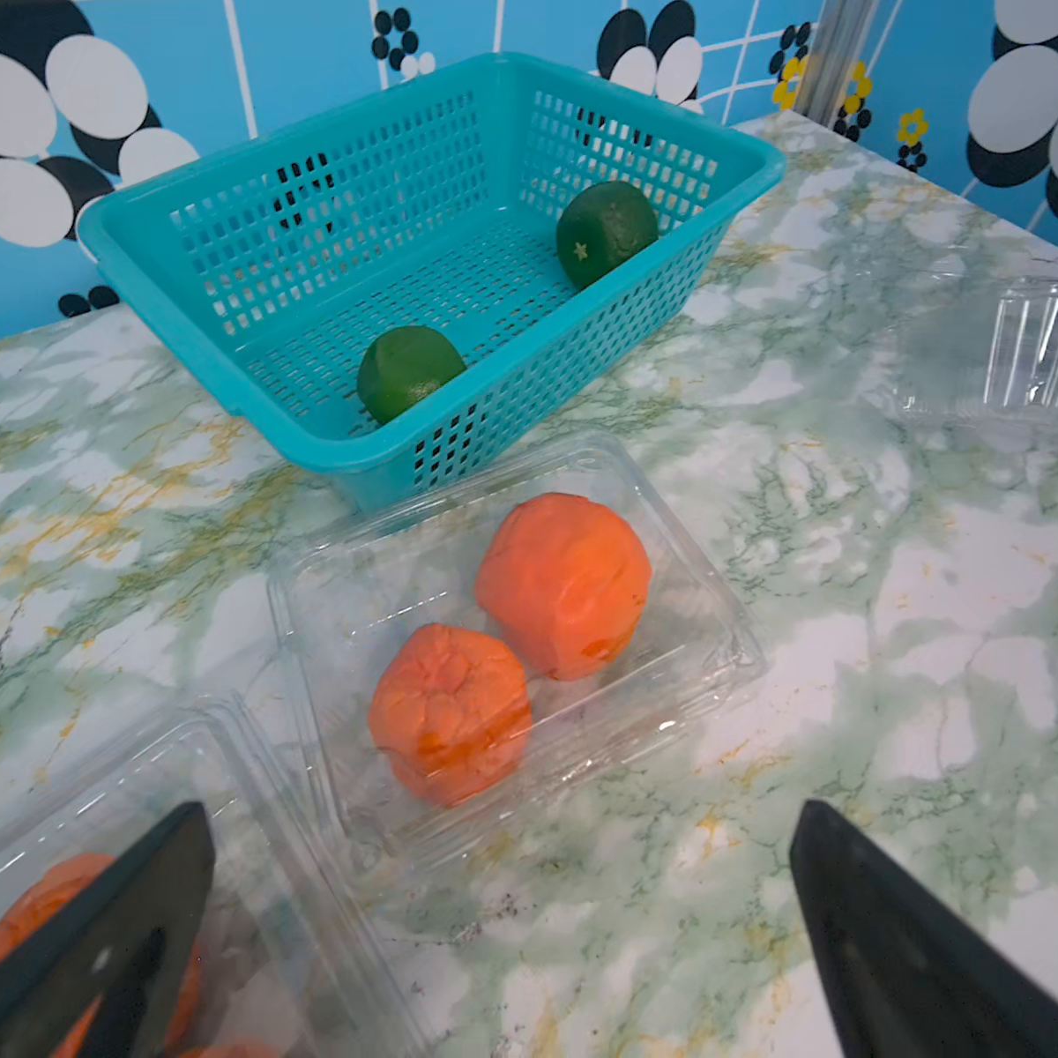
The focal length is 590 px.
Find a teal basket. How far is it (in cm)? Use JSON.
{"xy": [376, 218], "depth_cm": 45.5}
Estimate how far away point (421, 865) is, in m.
0.238
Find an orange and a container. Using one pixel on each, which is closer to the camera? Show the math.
Orange: pixel (452, 707), depth ≈ 22.9 cm
Container: pixel (382, 578), depth ≈ 31.7 cm
Compare the depths: 22.9 < 31.7
Answer: orange
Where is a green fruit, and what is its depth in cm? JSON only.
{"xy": [605, 226], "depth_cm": 40.5}
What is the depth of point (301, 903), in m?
0.232
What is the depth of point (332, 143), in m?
0.413
